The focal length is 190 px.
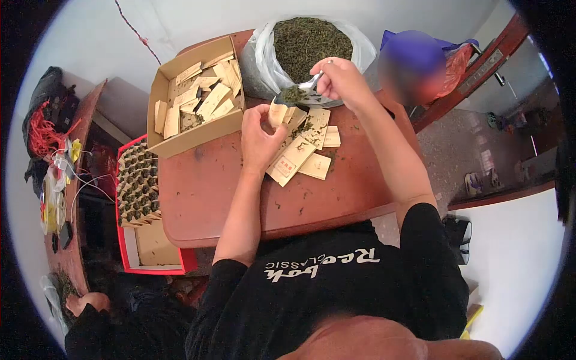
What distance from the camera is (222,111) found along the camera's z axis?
16.98 inches

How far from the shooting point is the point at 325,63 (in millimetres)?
276

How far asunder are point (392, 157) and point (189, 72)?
63.9cm

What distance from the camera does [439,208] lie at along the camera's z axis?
117.9cm

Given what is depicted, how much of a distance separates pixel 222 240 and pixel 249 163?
0.166m

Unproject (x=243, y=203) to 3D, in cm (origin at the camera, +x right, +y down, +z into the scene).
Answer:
(-8.8, 4.9, 35.4)

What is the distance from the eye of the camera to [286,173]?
0.392 metres

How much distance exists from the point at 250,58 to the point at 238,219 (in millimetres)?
398

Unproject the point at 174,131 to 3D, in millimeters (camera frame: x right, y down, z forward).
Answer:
(-318, -131, 432)

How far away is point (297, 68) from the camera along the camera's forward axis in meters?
0.432

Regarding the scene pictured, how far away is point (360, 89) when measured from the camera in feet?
0.843

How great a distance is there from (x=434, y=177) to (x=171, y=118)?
179.1 cm

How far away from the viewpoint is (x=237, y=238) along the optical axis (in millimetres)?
343

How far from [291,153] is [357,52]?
297 millimetres

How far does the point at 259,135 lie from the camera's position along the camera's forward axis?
0.332 metres

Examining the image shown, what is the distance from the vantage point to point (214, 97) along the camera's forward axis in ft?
1.469

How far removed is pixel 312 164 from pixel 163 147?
0.456m

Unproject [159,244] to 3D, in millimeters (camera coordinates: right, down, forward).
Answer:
(-501, 255, 556)
